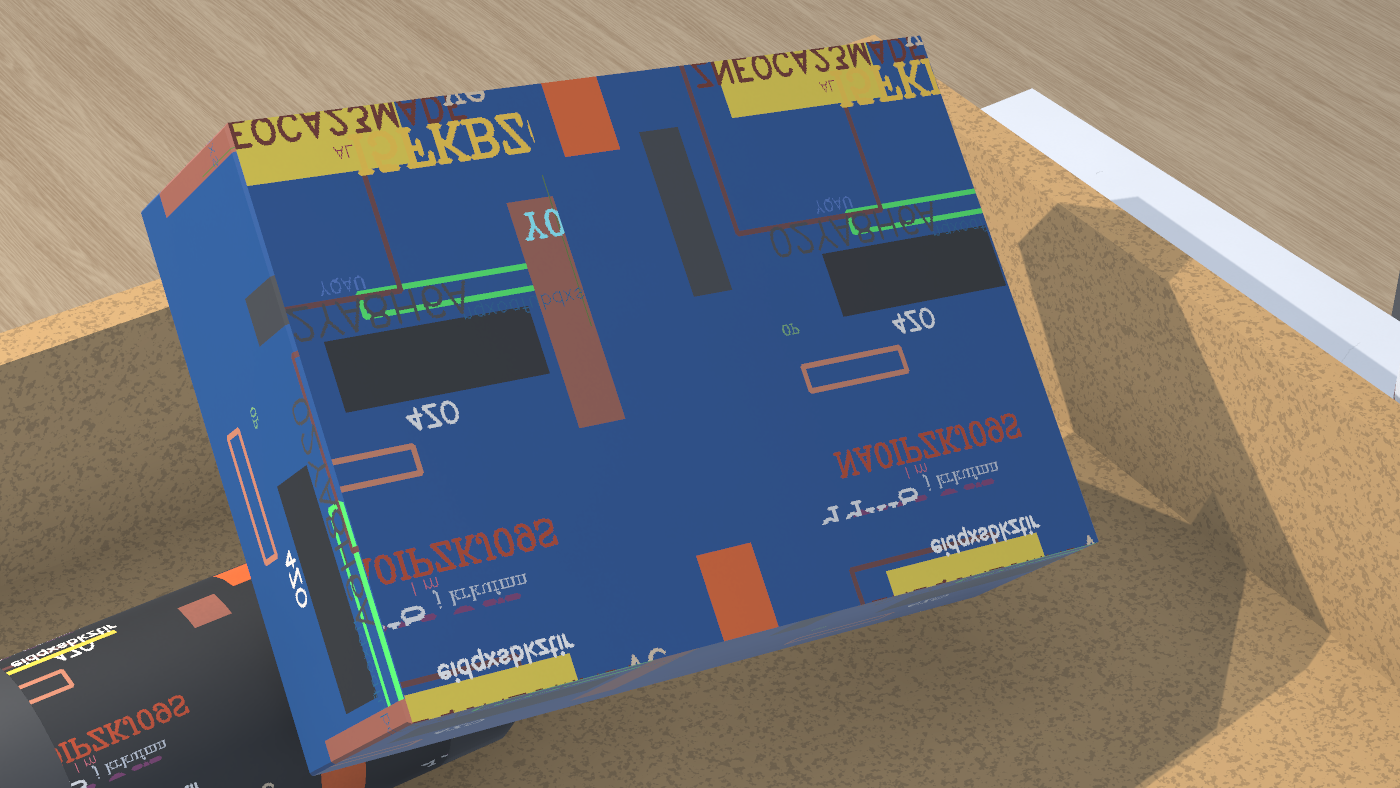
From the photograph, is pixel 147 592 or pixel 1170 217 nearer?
pixel 147 592

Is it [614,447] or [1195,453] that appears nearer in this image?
[614,447]

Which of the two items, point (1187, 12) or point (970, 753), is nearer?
point (970, 753)

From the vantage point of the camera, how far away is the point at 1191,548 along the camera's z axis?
2.761 ft

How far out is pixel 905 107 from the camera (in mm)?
780

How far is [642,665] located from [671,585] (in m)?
0.020

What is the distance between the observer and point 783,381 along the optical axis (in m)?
0.731

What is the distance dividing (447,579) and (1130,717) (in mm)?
213

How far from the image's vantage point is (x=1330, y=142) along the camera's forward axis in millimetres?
2772

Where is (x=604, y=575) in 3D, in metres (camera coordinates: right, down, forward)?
(-0.022, 0.042, 0.686)

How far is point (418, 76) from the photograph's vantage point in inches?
112.08

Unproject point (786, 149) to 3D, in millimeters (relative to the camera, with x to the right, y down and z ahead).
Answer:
(22, -62, 754)

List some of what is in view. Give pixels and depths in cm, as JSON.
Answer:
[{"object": "box", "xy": [604, 383], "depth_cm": 70.3}]

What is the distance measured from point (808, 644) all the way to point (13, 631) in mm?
216

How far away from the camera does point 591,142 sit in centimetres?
72.4

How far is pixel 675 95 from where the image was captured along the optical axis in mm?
742

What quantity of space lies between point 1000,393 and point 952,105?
0.511ft

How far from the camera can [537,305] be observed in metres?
0.701
